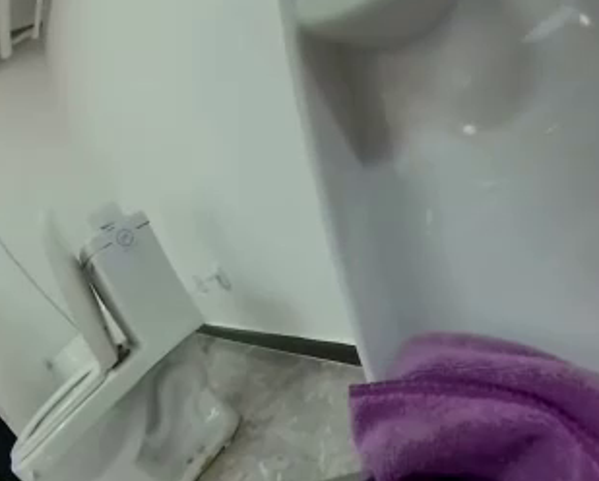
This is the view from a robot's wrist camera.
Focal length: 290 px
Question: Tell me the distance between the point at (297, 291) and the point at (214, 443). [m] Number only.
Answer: 0.578

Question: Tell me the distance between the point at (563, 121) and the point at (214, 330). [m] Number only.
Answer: 1.895

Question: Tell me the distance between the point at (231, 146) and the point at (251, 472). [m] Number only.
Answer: 0.931

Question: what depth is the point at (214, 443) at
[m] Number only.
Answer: 0.866

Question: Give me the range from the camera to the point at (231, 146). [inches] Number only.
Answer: 35.7

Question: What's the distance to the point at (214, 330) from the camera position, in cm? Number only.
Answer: 177.6

